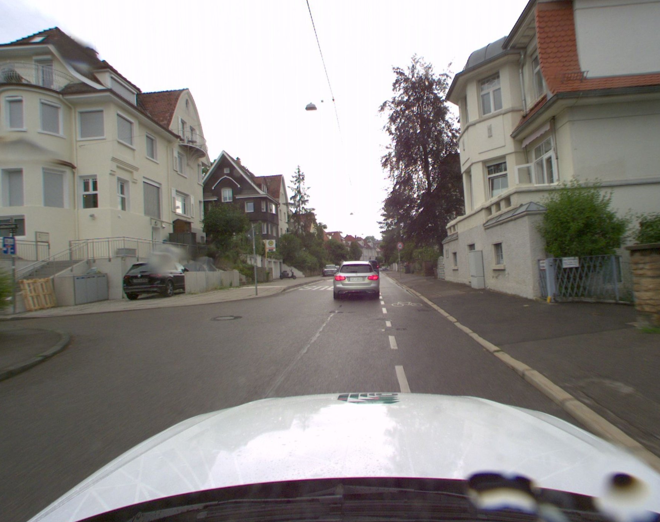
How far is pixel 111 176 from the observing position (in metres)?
21.3

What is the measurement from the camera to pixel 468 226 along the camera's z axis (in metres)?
14.9

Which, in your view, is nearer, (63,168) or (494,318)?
(494,318)

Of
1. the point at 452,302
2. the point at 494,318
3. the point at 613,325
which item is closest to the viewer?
the point at 613,325

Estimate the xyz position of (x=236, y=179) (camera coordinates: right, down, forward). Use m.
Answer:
(-12.79, -11.21, 52.63)

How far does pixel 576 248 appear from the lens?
8.38 meters

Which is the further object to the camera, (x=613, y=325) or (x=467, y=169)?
(x=467, y=169)

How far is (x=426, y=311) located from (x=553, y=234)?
373cm

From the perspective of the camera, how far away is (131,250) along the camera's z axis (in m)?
19.1

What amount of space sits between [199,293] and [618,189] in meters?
17.3

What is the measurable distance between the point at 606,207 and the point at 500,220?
2.90m

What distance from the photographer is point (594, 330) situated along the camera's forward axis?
568cm

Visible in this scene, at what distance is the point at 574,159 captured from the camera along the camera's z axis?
9.94 metres

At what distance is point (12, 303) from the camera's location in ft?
27.6

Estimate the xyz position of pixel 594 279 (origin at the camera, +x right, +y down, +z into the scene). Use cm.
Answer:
(742, 52, 970)

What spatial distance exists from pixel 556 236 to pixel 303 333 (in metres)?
6.60

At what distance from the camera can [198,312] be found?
434 inches

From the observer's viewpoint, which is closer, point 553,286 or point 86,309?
point 553,286

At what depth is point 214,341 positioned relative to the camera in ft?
22.8

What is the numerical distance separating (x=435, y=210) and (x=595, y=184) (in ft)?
39.7

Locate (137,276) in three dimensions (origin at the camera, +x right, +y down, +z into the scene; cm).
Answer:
(-814, 64, 1665)

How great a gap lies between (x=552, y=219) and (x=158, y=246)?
2373cm

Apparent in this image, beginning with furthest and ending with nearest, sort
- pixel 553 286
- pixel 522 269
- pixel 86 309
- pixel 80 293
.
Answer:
pixel 80 293 > pixel 86 309 > pixel 522 269 > pixel 553 286
